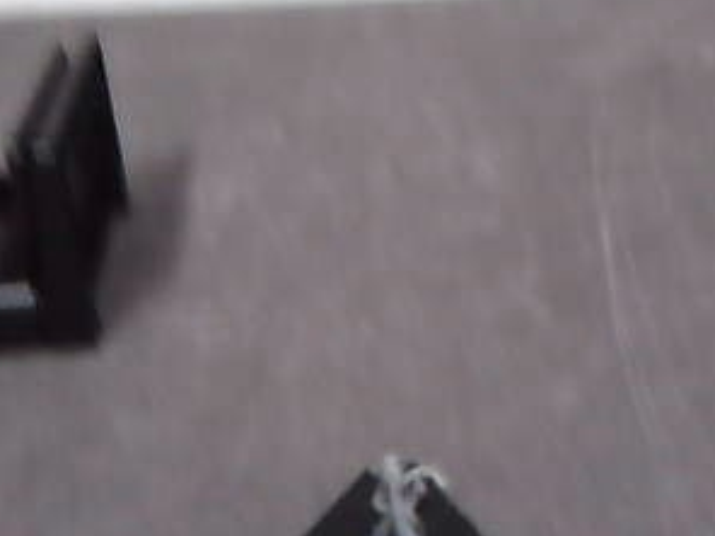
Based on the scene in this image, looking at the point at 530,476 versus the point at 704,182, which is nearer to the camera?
the point at 530,476

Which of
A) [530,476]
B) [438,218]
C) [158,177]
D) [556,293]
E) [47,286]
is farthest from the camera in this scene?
[158,177]

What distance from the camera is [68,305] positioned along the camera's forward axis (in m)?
0.382

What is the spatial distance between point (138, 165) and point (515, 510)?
0.288 metres

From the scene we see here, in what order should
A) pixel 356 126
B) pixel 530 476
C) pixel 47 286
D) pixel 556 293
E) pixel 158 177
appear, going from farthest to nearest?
pixel 356 126
pixel 158 177
pixel 556 293
pixel 47 286
pixel 530 476

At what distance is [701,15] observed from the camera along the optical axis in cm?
67.8

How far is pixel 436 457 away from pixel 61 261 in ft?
0.475

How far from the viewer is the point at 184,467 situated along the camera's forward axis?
0.331 meters

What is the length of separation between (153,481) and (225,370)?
0.058 metres

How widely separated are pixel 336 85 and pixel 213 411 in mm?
291

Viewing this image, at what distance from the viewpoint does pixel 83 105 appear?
0.417 meters

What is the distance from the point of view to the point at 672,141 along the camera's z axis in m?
0.517

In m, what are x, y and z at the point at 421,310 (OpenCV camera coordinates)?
(0.024, 0.016, 0.401)

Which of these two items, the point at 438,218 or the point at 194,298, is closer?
the point at 194,298

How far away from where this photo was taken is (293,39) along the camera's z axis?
0.674m

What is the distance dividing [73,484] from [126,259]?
0.137 meters

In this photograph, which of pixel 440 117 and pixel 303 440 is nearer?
pixel 303 440

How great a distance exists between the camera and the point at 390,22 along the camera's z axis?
2.279ft

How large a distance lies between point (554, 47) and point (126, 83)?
249 mm

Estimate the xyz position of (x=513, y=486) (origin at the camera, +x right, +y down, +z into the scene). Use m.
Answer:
(0.046, 0.064, 0.316)

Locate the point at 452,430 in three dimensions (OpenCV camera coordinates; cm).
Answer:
(3.0, 5.1, 34.0)

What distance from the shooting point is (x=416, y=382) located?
1.189 ft

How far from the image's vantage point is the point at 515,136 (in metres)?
0.532
